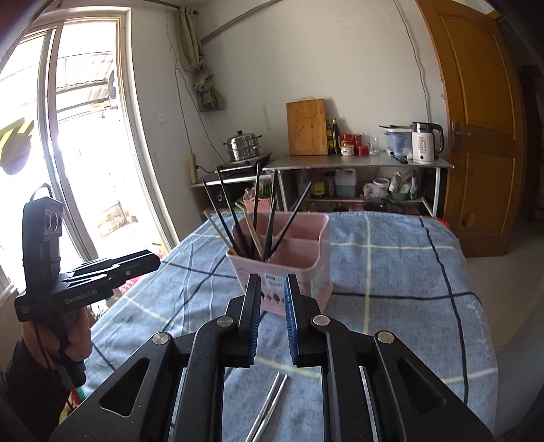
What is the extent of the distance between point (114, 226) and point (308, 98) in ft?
12.742

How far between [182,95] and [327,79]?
3.720ft

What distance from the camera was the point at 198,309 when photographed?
1.175 feet

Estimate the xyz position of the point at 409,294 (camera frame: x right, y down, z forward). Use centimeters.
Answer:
(23.6, 11.3, 28.6)

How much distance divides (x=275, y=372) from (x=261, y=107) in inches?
69.07

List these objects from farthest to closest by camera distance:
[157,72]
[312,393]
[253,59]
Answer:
[253,59], [157,72], [312,393]

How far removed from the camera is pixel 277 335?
0.287 meters

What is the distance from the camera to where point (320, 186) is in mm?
1532

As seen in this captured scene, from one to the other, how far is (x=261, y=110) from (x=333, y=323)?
177.9 centimetres

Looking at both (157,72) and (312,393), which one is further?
(157,72)

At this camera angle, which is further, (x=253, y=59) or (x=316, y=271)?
(x=253, y=59)

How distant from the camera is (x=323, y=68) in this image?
3.902 feet

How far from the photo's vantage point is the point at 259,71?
136.0 cm

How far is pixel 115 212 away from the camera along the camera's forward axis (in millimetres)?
3190

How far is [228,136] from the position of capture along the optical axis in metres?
1.755

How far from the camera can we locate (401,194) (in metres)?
1.266

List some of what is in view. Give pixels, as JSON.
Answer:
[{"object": "big window", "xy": [85, 136]}, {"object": "pink utensil holder", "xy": [289, 262]}]

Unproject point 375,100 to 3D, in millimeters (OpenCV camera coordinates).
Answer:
(765, -928, 1170)
